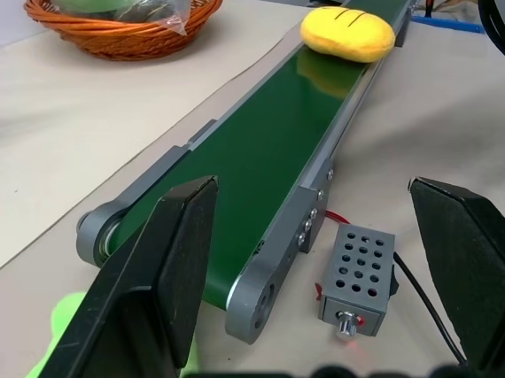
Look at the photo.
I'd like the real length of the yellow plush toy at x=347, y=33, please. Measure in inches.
3.9 inches
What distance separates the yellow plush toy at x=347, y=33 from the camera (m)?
0.349 meters
